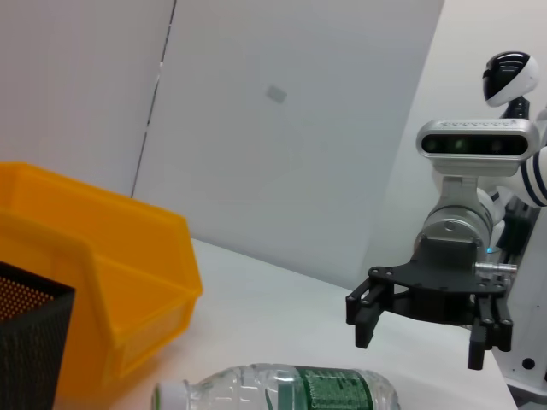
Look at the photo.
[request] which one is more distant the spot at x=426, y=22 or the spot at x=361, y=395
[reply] The spot at x=426, y=22
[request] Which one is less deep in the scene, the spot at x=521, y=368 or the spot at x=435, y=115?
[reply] The spot at x=521, y=368
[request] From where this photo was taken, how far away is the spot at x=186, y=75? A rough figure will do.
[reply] 0.84 metres
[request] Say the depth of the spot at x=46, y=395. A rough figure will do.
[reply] 0.29 metres
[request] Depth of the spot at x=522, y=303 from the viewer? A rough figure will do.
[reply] 1.99 metres
